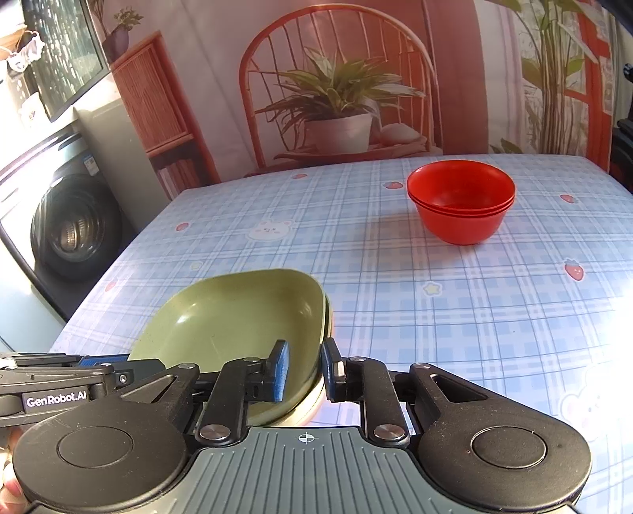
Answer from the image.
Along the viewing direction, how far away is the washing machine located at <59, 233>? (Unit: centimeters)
98.1 centimeters
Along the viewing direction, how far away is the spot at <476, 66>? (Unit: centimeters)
40.2 centimeters
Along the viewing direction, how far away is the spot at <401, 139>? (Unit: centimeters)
56.4 centimeters
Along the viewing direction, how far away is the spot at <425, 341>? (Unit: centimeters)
21.3 centimeters
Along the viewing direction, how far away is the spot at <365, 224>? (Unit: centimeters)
34.8 centimeters
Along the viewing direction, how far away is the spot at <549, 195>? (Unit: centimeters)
29.3 centimeters
